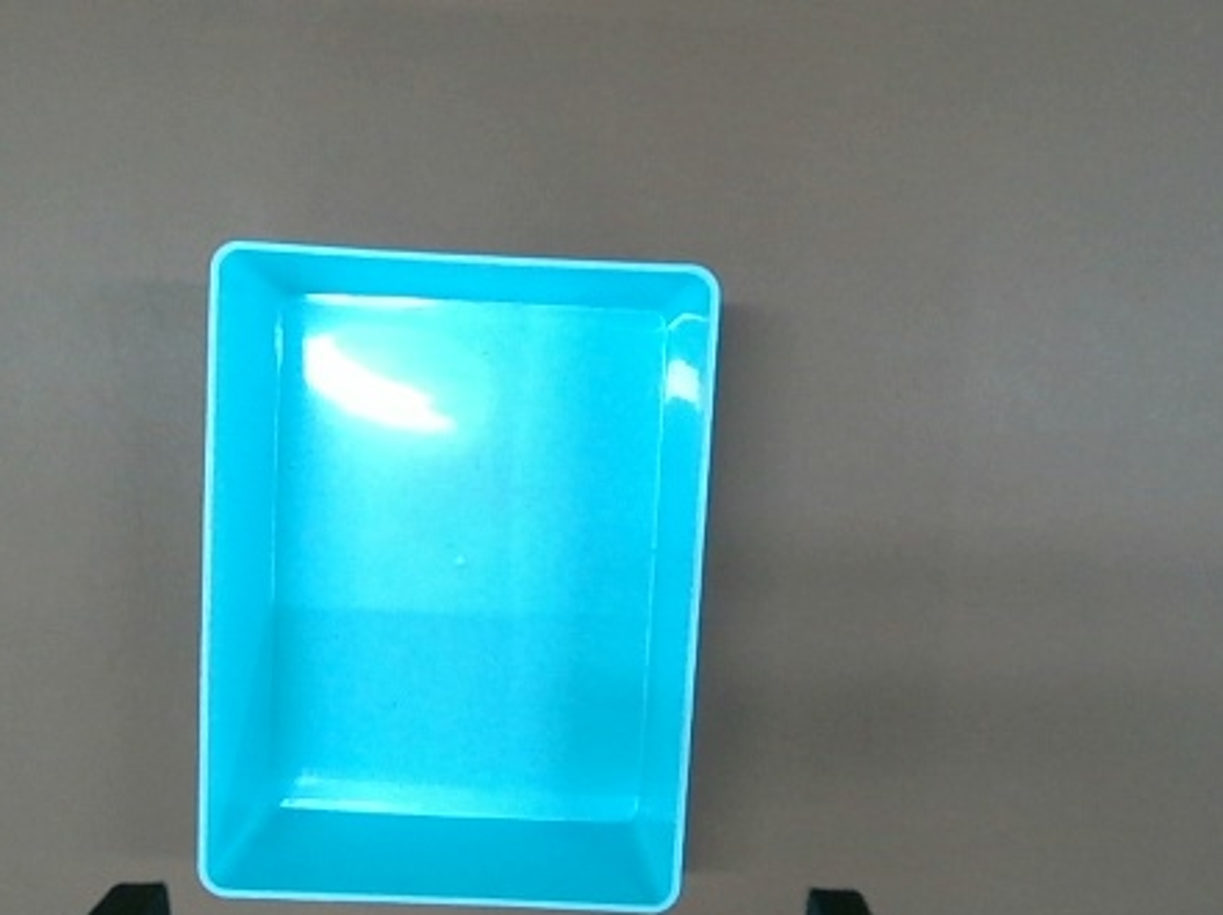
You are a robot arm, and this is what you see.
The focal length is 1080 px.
I need the width of the blue container. Roughly is fine. Say it as you would aloud.
twenty-five centimetres

Depth of the blue container from the viewer? Roughly is fine. Say it as you would aloud.
sixty-two centimetres

